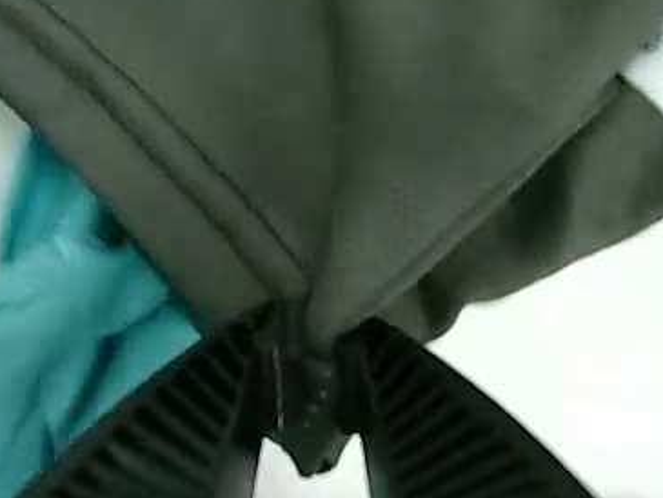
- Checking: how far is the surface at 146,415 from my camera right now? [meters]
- It's 0.103 m away.
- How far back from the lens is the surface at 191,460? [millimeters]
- Around 98 mm.
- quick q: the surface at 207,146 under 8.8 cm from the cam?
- no
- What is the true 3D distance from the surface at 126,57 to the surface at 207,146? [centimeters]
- It comes to 2.5 cm.
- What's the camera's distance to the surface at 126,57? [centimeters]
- Its depth is about 17.3 cm.
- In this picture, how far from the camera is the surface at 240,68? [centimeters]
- 17.6 cm from the camera.
